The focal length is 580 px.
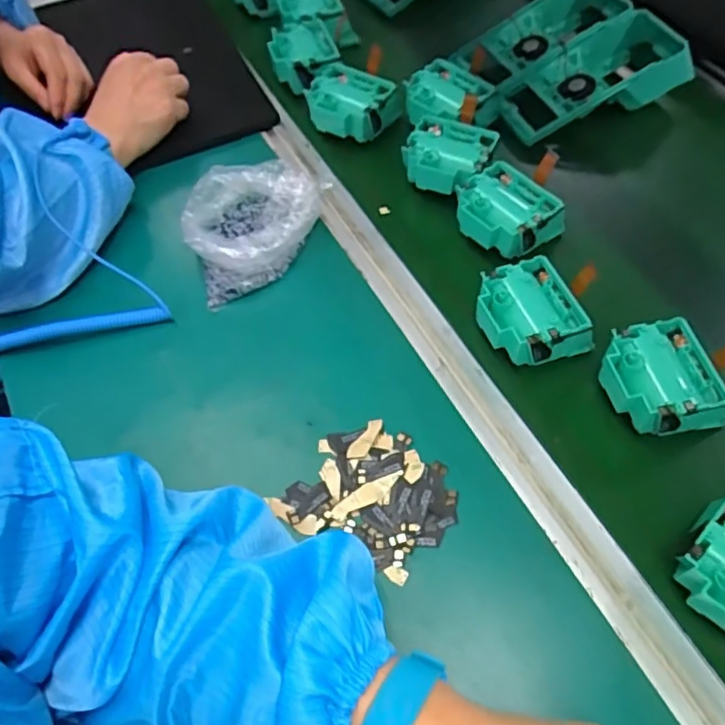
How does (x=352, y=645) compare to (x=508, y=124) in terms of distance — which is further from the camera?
(x=508, y=124)

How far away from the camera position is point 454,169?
54.9 centimetres

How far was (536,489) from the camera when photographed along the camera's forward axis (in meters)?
0.394

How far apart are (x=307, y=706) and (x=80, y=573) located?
12.1 cm

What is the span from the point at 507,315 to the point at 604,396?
93 millimetres

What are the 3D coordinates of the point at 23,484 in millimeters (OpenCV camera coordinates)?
(-161, 59, 265)

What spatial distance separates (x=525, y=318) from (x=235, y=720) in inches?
12.93

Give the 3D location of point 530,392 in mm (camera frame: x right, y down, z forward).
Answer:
(128, 26, 451)

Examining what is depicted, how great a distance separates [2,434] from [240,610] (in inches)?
5.70

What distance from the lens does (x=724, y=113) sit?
0.635 meters

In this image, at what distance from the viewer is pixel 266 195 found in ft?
1.790

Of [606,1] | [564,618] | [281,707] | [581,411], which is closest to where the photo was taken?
[281,707]

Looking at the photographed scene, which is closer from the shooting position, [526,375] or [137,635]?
[137,635]

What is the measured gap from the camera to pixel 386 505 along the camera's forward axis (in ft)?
1.250

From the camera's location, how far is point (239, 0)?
777mm

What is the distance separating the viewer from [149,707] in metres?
0.259

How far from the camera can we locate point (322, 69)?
2.094 feet

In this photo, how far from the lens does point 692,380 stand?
1.347 feet

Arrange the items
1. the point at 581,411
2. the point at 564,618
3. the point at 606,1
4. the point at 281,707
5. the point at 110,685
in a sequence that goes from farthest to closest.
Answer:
1. the point at 606,1
2. the point at 581,411
3. the point at 564,618
4. the point at 110,685
5. the point at 281,707

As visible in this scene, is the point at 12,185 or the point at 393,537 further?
the point at 12,185

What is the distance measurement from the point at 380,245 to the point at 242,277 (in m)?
0.125

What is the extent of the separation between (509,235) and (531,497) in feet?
0.739

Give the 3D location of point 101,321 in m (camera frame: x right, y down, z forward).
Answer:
(-0.210, -0.030, 0.469)
